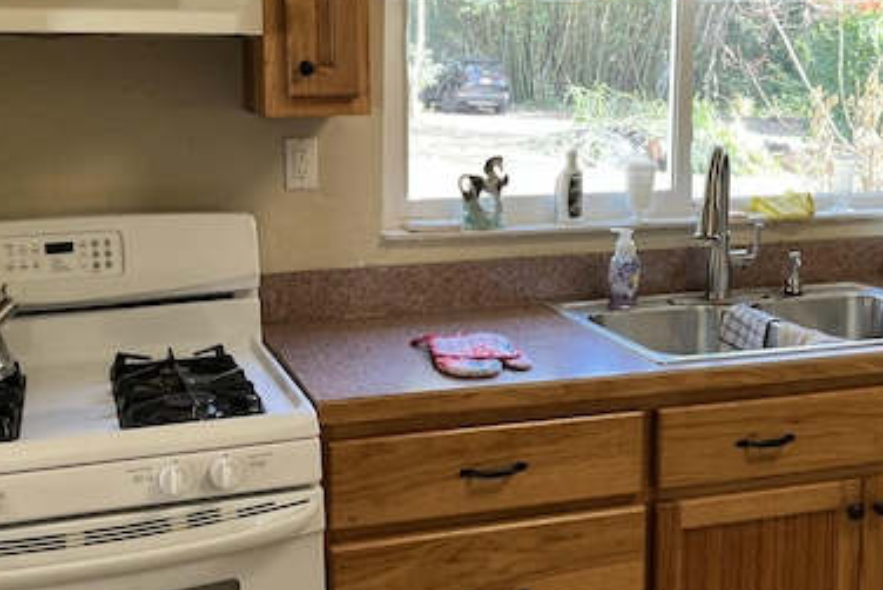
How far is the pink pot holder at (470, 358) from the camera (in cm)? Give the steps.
Opposite edges: (411, 341), (530, 368)
True size ~ 21.7 cm
Apparent size = sqrt((530 - 411)**2 + (368 - 341)**2) = 122 px
Focal length ~ 1170 px
Depth = focal length * true size / apparent size = 1170 * 21.7 / 122 = 208.1 cm
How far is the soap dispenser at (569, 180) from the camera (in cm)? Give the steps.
Opposite edges: (570, 149), (570, 221)
True size ~ 16.1 cm
Apparent size = 221 - 149 = 72 px
Depth = focal length * true size / apparent size = 1170 * 16.1 / 72 = 261.6 cm
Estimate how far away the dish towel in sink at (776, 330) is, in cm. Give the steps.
Opposite edges: (727, 306), (836, 342)
True size ~ 24.8 cm
Apparent size = sqrt((836 - 727)**2 + (342 - 306)**2) = 115 px
Depth = focal length * true size / apparent size = 1170 * 24.8 / 115 = 252.3 cm
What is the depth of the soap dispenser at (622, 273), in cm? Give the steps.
Opposite edges: (624, 228), (624, 308)
True size ~ 17.5 cm
Apparent size = 308 - 228 = 80 px
Depth = focal length * true size / apparent size = 1170 * 17.5 / 80 = 255.9 cm
